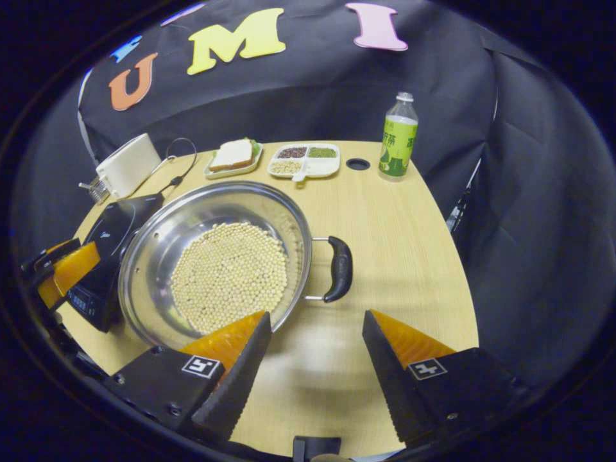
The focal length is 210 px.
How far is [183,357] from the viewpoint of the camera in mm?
64

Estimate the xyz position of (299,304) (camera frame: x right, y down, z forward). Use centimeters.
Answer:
(-1.1, 10.2, 23.9)

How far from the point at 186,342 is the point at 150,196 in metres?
0.362

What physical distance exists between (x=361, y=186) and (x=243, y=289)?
12.01 inches

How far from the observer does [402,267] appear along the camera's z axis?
26.2 cm

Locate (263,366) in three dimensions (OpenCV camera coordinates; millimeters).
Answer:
(-53, 173, 184)

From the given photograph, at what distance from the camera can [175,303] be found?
9.28 inches

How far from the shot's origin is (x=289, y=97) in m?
0.542

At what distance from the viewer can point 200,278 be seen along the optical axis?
0.263 meters

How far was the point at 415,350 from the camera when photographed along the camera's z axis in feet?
0.259

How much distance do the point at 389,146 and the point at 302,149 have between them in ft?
0.794

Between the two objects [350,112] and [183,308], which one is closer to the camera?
[183,308]

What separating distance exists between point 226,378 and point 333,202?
344mm

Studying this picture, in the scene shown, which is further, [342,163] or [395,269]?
[342,163]

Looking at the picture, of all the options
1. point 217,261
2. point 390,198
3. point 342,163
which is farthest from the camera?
point 342,163

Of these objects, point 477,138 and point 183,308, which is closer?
point 183,308

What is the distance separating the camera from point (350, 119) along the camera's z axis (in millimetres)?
594

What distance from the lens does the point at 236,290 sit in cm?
25.0

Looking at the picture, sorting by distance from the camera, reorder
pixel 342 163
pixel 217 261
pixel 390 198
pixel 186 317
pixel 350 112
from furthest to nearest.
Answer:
pixel 350 112, pixel 342 163, pixel 390 198, pixel 217 261, pixel 186 317

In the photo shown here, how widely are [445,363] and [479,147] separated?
881 mm

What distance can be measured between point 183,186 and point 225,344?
52.2 cm

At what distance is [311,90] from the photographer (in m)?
0.518

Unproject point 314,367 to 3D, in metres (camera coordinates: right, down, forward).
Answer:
(0.005, 0.171, 0.181)
